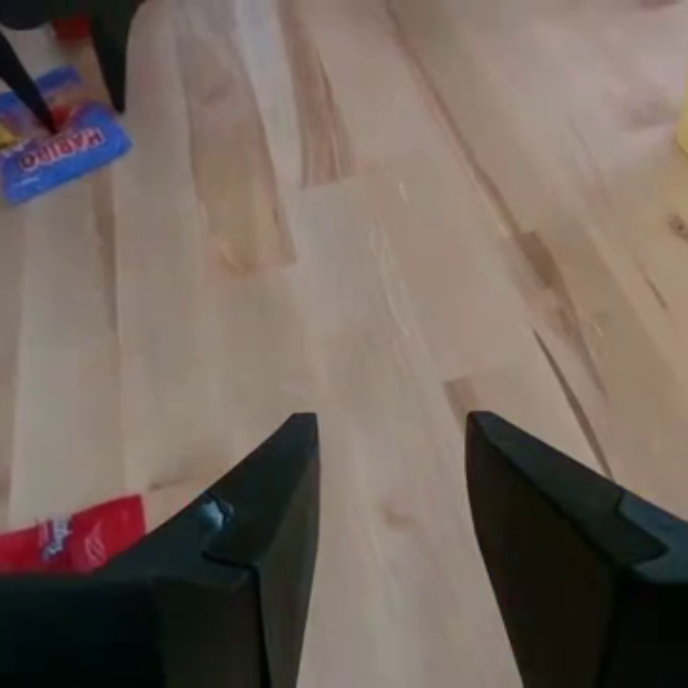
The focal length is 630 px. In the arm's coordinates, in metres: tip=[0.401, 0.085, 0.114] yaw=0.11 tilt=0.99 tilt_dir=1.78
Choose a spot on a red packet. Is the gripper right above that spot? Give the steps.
Red packet: pixel (69, 545)
Where the gripper would land: (438, 604)
Error right in the image ≈ -0.129 m
Error up in the image ≈ 0.021 m
Image right, in the arm's axes = (cos(yaw), sin(yaw)) = (cos(0.11), sin(0.11)) = (0.994, 0.110)
Image up, in the arm's axes = (-sin(yaw), cos(yaw)) = (-0.110, 0.994)
Move = error right × image right + error up × image up = -0.129 × (0.994, 0.110) + 0.021 × (-0.110, 0.994) = (-0.131, 0.007) m
Target = tip + move = (0.401, 0.085) + (-0.131, 0.007) = (0.270, 0.092) m
Length of the move = √((-0.131)² + 0.007²) = 0.131 m
Lined up (within 0.02 m)? 0.131 ≥ 0.02, so no
